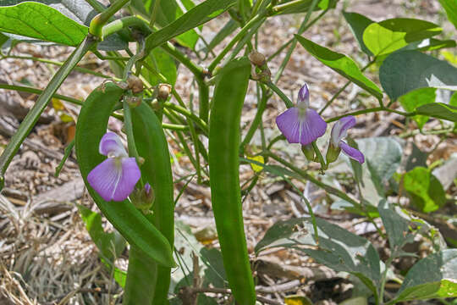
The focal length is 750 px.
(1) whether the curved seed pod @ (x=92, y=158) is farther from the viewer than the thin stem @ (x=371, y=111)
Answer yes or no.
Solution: no
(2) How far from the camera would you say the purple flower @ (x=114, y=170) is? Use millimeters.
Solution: about 361 mm
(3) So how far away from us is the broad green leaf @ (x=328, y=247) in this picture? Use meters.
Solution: about 0.515 m
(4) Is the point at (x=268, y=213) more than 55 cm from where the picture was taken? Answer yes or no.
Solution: yes
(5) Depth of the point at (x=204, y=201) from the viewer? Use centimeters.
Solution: about 71.9 cm
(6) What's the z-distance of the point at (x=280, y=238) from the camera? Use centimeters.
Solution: about 52.0 cm
